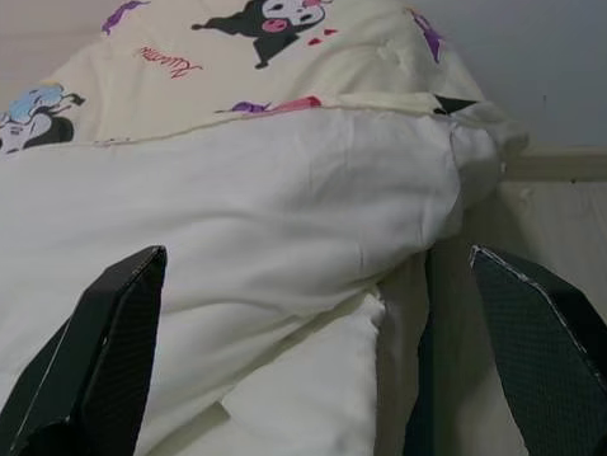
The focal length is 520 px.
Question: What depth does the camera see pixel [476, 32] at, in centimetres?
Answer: Around 90.7 centimetres.

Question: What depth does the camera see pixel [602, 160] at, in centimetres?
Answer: Around 101.4 centimetres.

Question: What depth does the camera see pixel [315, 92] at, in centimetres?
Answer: Around 62.9 centimetres.

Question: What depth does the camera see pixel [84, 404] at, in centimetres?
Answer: Around 7.0 centimetres.

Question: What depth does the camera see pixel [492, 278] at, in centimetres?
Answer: Around 10.9 centimetres.

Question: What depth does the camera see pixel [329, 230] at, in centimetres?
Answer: Around 41.9 centimetres.

